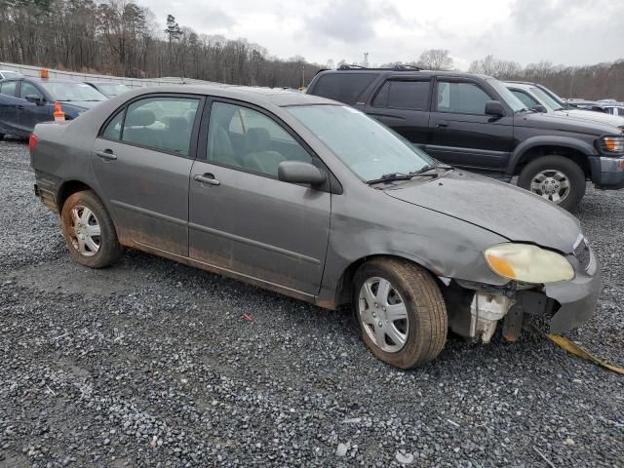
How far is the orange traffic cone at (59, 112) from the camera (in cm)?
908.6
